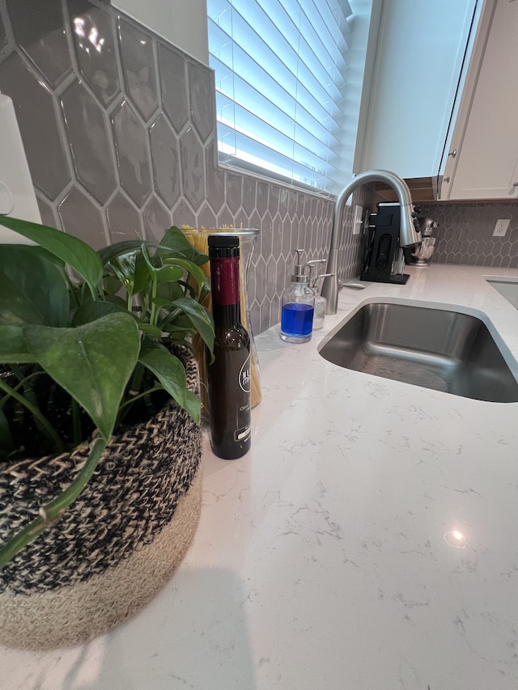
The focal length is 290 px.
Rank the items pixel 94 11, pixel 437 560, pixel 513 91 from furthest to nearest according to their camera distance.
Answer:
pixel 513 91 → pixel 94 11 → pixel 437 560

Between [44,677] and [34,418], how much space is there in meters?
0.18

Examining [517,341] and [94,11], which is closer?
[94,11]

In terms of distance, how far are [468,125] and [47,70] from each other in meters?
2.19

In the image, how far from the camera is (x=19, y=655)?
213 millimetres

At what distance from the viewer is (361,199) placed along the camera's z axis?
147 centimetres

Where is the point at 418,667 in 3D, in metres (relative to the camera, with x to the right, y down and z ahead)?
(0.12, 0.23, 0.21)

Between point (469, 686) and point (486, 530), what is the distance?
0.14 metres

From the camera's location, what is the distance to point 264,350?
73cm

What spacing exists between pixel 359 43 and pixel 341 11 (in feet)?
0.59

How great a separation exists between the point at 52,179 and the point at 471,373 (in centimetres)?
121

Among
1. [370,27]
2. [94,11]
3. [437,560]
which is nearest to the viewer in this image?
[437,560]

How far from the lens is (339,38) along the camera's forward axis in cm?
119

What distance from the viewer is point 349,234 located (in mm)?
1419

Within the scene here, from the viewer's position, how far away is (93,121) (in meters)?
0.35

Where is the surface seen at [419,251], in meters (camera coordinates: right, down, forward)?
(1.11, -0.65, 2.01)

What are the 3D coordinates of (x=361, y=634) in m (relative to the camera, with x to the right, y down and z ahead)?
(0.08, 0.23, 0.23)

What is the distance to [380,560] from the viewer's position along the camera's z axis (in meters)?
0.28

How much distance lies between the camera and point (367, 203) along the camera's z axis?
62.8 inches

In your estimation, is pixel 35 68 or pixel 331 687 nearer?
pixel 331 687

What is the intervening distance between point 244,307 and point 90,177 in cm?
25

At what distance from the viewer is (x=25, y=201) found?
0.99ft

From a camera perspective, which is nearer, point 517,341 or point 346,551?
point 346,551
